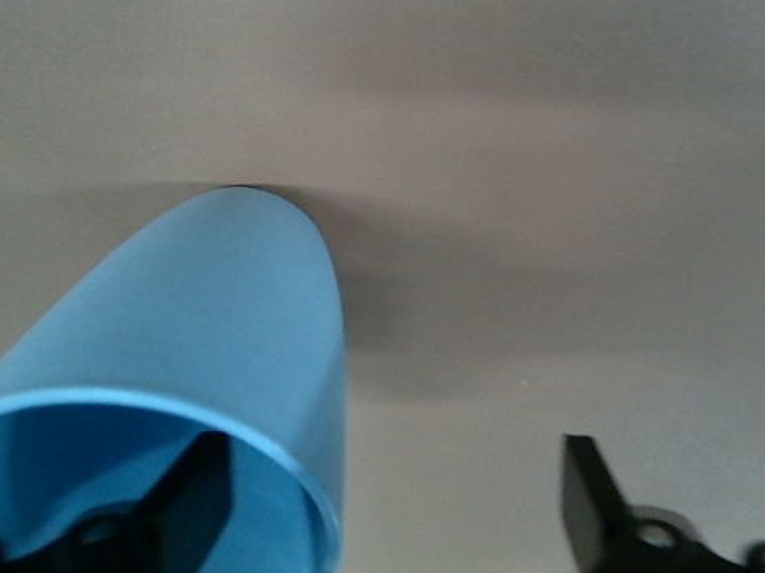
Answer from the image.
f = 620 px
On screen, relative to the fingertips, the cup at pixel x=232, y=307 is higher.
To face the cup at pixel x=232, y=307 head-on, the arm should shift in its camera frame up.
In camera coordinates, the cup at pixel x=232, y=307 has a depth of 126 millimeters.
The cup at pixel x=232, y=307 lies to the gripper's left.
